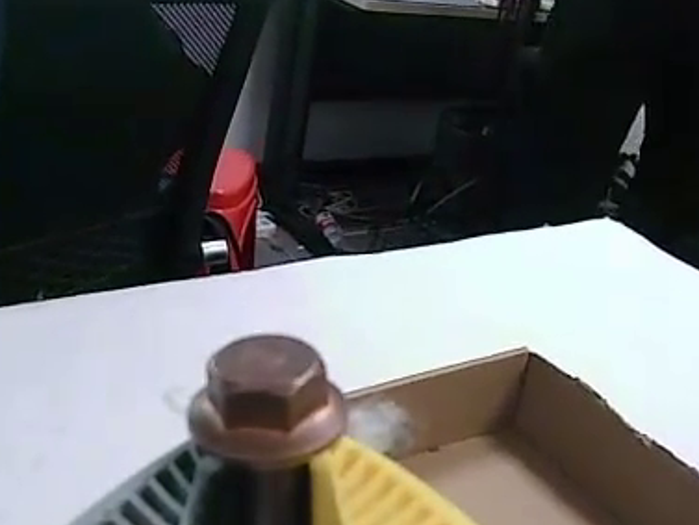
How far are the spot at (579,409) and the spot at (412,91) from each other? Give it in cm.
250.2 centimetres.
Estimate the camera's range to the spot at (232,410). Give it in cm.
11.4 centimetres.
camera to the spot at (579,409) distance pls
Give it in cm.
43.4 centimetres.
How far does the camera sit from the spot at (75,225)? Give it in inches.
29.0 inches.
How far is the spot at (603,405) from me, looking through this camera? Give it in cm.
42.4 centimetres.
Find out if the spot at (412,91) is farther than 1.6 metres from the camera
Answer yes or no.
Yes.
